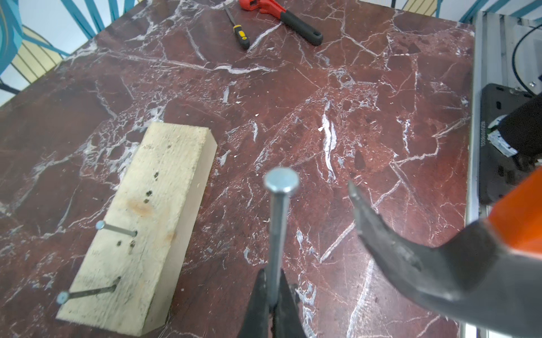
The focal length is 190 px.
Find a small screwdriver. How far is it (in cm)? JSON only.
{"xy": [239, 27], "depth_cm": 38.0}
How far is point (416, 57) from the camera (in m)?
0.347
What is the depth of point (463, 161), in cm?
25.7
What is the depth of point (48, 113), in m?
0.315
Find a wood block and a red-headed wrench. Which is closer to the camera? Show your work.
Wood block: at (141, 228), depth ≈ 19.3 cm
Red-headed wrench: at (281, 17), depth ≈ 39.4 cm
Depths: 19.3 < 39.4
Closer: wood block
